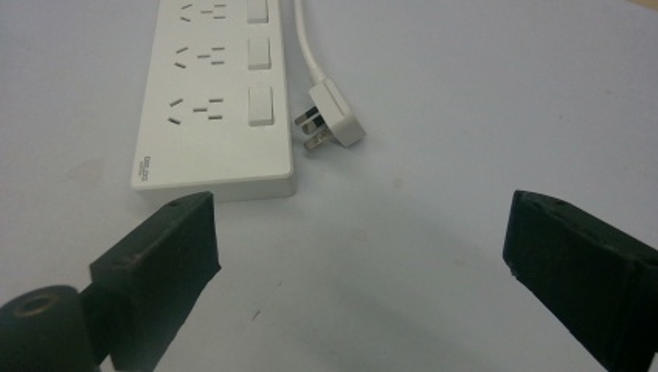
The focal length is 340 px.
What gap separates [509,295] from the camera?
0.18 metres

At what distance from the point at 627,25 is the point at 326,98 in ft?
0.94

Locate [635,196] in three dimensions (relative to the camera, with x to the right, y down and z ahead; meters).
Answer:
(0.196, 0.007, 0.213)

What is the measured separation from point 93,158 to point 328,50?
178 mm

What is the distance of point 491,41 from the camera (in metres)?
0.27

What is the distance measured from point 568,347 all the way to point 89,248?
10.21 inches

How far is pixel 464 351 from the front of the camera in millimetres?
169

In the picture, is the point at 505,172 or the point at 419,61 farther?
the point at 419,61

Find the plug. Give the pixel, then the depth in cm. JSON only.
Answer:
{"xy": [329, 120], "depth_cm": 19.1}

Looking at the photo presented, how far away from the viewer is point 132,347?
0.208ft

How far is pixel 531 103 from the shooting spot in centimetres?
24.5

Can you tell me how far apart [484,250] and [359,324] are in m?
0.08

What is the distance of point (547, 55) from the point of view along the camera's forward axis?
0.27 meters

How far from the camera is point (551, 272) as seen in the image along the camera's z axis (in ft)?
0.26

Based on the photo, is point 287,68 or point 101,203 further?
point 287,68

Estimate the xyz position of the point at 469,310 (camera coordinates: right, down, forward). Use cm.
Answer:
(7.5, 6.6, 17.8)

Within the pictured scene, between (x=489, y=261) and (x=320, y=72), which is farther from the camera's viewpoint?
(x=320, y=72)

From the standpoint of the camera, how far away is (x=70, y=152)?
211mm
